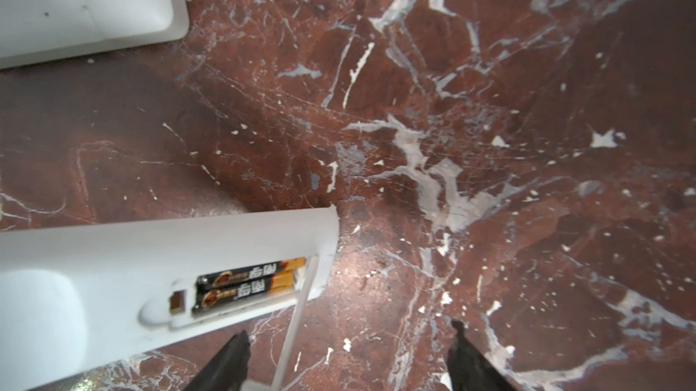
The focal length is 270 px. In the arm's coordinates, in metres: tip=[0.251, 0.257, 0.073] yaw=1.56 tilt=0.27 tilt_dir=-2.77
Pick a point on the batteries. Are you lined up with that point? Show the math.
Batteries: pixel (249, 283)
Going straight down, the gripper lands at: (353, 261)
Error right in the picture ≈ -0.040 m
Error up in the picture ≈ 0.012 m (measured in the arm's xy plane; from this camera angle, the point appears below the landing spot)
Picture right, in the arm's axes = (cos(yaw), sin(yaw)) = (cos(1.56), sin(1.56)) = (0.011, 1.000)
Picture up, in the arm's axes = (-sin(yaw), cos(yaw)) = (-1.000, 0.011)
Move = error right · picture right + error up · picture up = -0.040 · (0.011, 1.000) + 0.012 · (-1.000, 0.011) = (-0.012, -0.040) m
New position = tip + move = (0.251, 0.257) + (-0.012, -0.040) = (0.239, 0.217) m
Length of the move = √((-0.012)² + (-0.040)²) = 0.042 m
Lined up (within 0.02 m)? 0.042 ≥ 0.02, so no
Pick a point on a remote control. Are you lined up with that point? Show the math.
Remote control: pixel (97, 251)
Going straight down, the gripper lands at: (353, 261)
Error right in the picture ≈ -0.070 m
Error up in the picture ≈ 0.037 m
Picture right, in the arm's axes = (cos(yaw), sin(yaw)) = (cos(1.56), sin(1.56)) = (0.011, 1.000)
Picture up, in the arm's axes = (-sin(yaw), cos(yaw)) = (-1.000, 0.011)
Move = error right · picture right + error up · picture up = -0.070 · (0.011, 1.000) + 0.037 · (-1.000, 0.011) = (-0.038, -0.070) m
New position = tip + move = (0.251, 0.257) + (-0.038, -0.070) = (0.213, 0.187) m
Length of the move = √((-0.038)² + (-0.070)²) = 0.080 m
Lined up (within 0.02 m)? 0.080 ≥ 0.02, so no
